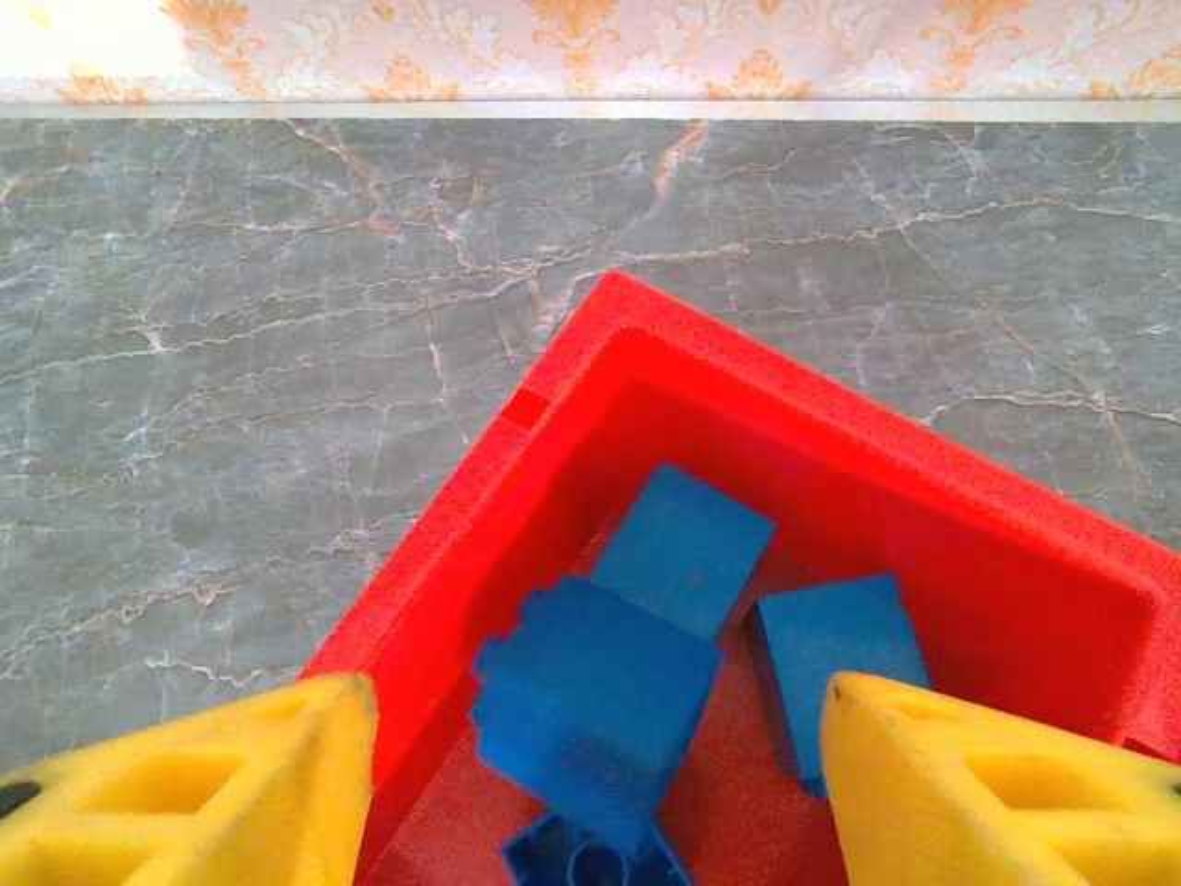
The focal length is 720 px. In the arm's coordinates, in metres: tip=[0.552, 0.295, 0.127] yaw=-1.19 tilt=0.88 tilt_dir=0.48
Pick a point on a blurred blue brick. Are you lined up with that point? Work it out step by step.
Blurred blue brick: at (595, 711)
Where the gripper would land if it went straight down: (630, 725)
Offset right in the picture ~ -0.006 m
Offset up in the picture ~ 0.003 m
Picture right, in the arm's axes = (cos(yaw), sin(yaw)) = (cos(-1.19), sin(-1.19)) = (0.372, -0.928)
Picture up, in the arm's axes = (-sin(yaw), cos(yaw)) = (0.928, 0.372)
Move = offset right * picture right + offset up * picture up = -0.006 * (0.372, -0.928) + 0.003 * (0.928, 0.372) = (0.001, 0.007) m
New position = tip + move = (0.552, 0.295) + (0.001, 0.007) = (0.553, 0.302) m
Distance to move = sqrt(0.001**2 + 0.007**2) = 0.007 m
Lined up (within 0.02 m)? 0.007 < 0.02, so yes
